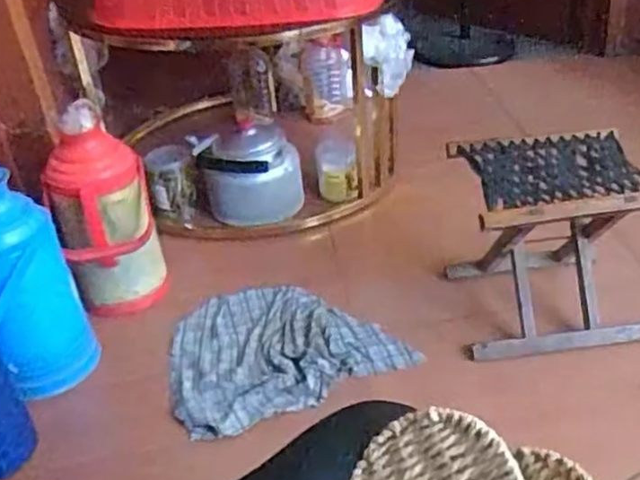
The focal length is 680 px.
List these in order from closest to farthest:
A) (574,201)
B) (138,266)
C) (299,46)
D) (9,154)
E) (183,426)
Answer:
(574,201), (183,426), (138,266), (9,154), (299,46)

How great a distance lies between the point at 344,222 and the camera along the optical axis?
1.55 metres

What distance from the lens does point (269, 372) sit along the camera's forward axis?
3.838 feet

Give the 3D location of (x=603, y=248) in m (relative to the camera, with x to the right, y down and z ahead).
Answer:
(0.594, 0.019, 1.370)

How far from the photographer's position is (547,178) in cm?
110.2

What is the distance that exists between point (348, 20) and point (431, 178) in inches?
18.06

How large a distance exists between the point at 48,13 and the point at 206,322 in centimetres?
68.1

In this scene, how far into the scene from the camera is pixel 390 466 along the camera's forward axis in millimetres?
408

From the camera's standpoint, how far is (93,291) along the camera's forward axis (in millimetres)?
1292

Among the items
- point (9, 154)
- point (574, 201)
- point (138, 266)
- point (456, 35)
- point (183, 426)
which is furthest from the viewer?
point (456, 35)

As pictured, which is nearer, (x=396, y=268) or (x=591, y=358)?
(x=591, y=358)

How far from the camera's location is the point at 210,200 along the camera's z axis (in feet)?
4.95

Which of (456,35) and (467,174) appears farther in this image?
(456,35)

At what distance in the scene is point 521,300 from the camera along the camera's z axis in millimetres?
1149

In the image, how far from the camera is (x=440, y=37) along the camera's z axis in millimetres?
2377

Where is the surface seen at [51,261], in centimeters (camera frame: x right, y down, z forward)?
(-40.7, 2.8, 112.9)

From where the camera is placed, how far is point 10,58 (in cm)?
128.0

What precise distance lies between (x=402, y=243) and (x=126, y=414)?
2.080ft

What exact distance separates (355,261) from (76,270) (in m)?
0.54

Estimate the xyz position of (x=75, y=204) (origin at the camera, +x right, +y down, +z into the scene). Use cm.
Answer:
(-39.6, -6.4, 119.3)

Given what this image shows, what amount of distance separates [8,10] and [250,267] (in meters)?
0.65

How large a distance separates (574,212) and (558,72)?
4.227 feet

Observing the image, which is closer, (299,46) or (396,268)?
(396,268)
